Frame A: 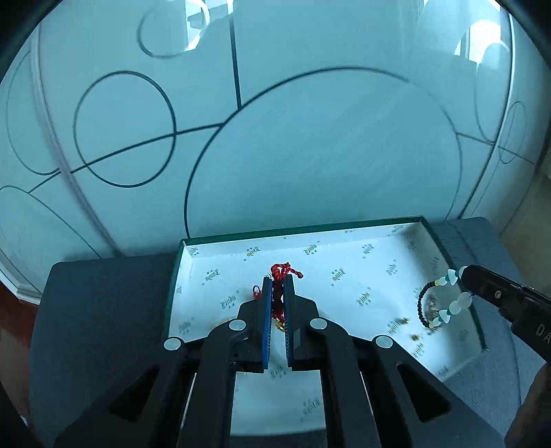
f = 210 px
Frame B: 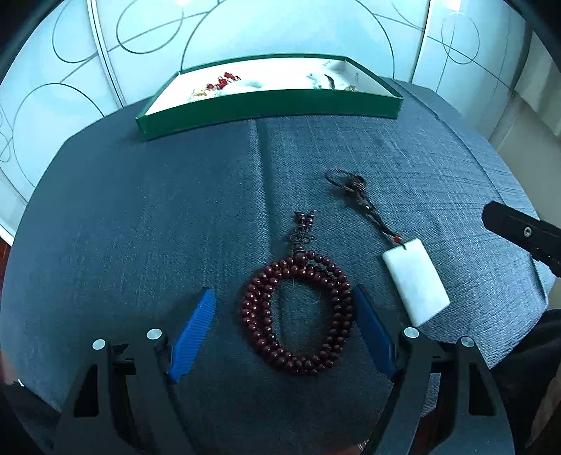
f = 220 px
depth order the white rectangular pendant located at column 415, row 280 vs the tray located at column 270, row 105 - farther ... the tray
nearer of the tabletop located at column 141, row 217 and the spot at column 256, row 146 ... the tabletop located at column 141, row 217
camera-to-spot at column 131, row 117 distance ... 26 cm
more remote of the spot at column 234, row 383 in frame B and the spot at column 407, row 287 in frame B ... the spot at column 407, row 287 in frame B
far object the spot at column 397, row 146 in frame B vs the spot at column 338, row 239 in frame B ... the spot at column 397, row 146 in frame B
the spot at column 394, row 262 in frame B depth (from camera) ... 12 cm
